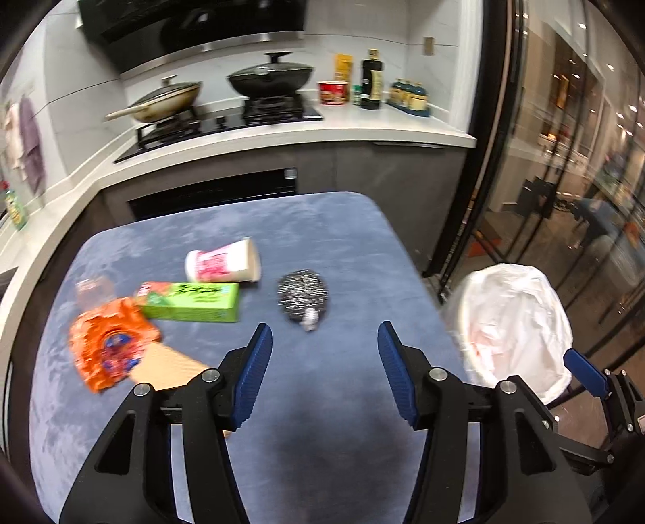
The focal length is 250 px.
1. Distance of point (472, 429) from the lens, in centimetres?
Roughly 18.9 cm
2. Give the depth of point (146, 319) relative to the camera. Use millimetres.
Roughly 274 mm
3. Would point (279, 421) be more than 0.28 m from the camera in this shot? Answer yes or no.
No
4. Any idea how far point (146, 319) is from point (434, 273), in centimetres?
Roughly 121.9 cm
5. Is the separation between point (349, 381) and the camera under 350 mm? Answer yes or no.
Yes
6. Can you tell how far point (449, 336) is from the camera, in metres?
Roughly 0.274 m
